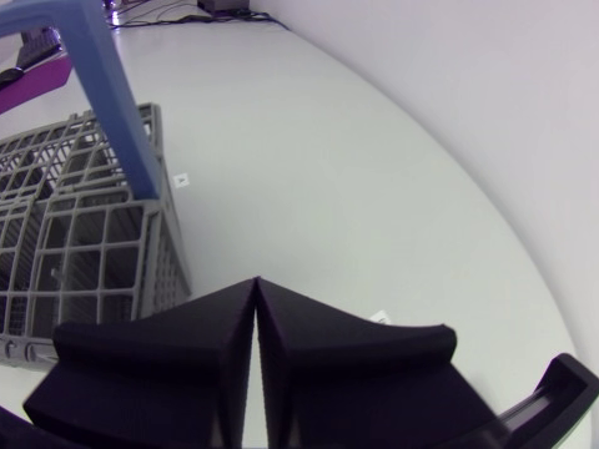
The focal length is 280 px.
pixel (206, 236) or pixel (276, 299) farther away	pixel (206, 236)
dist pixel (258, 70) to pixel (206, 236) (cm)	34.8
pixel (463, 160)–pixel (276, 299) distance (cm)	42.0
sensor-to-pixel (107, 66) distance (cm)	6.1
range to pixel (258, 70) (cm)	44.4
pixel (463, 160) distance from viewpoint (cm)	38.3
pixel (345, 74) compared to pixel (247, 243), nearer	pixel (247, 243)
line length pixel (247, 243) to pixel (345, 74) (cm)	41.4
